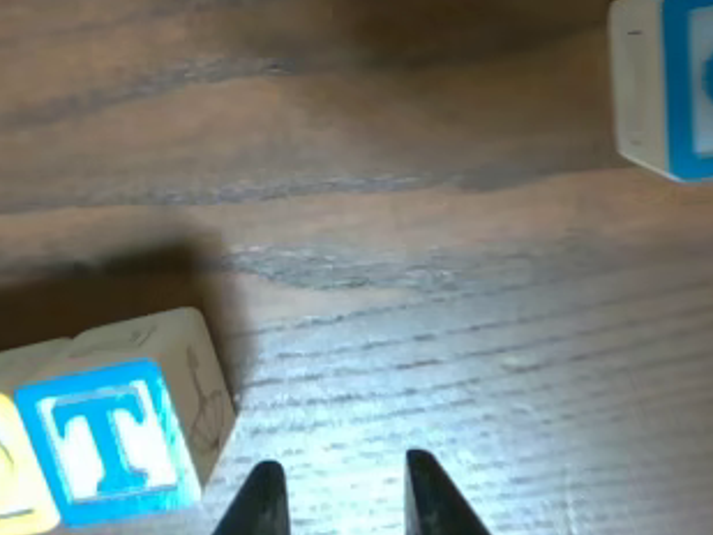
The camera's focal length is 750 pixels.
Tell me the distance from the camera to the spot at pixel (x=518, y=377).
A: 9.0 cm
B: 16.2 cm
B
How far is the spot at pixel (x=294, y=476) from where the picture was taken?
A: 28.8 cm
B: 17.3 cm
C: 48.1 cm
B
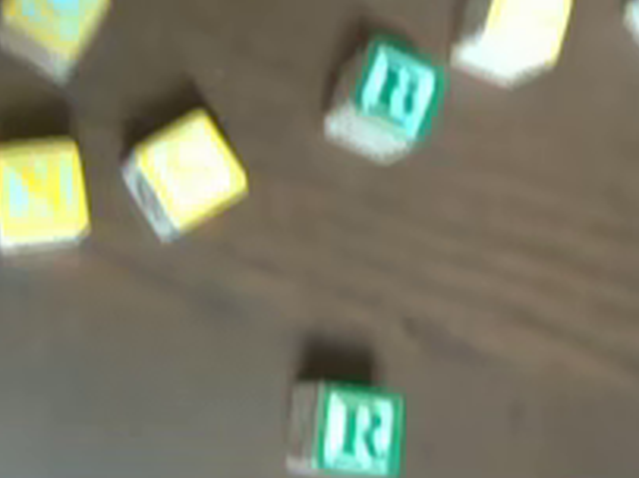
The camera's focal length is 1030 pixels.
Tell me the distance from the camera to the spot at pixel (x=341, y=294).
A: 20.8 cm
B: 39.8 cm
C: 76.1 cm
B
How far is the spot at pixel (x=404, y=366) from where the picture was taken?
A: 94.8 cm
B: 40.3 cm
C: 26.3 cm
D: 61.9 cm
B
